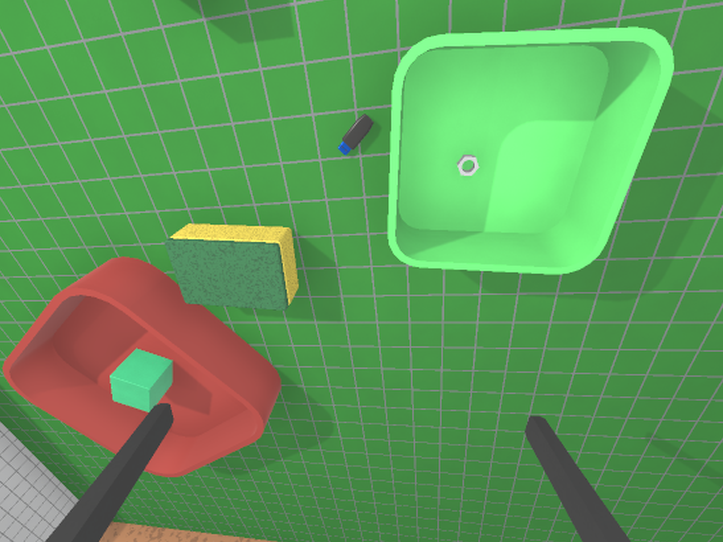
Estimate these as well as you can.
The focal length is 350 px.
Are the camera and the bin @ column 524, row 143 less than 100 millimetres apart? Answer yes or no.
=> No
Next, the distance between the point at column 32, row 157 and the nut @ column 469, row 171. A rough figure will do. Say it as you would aloud.
=> Three hundred sixty-five millimetres
Where along the depth axis is the plug @ column 356, row 134, counting from the camera? A rough figure will do. Say it as you would aloud.
=> Two hundred fifty-three millimetres
Can you tell if the nut @ column 469, row 171 is closer to the camera than the block @ column 142, row 380? Answer yes or no.
=> Yes
camera to the sponge @ column 234, row 265 distance pls
A rough figure will do. Say it as you would aloud.
=> Two hundred eighty-four millimetres
What's the camera depth reading for the point at column 591, row 247? A rough figure will do. Say it as you would aloud.
=> Two hundred twenty-three millimetres
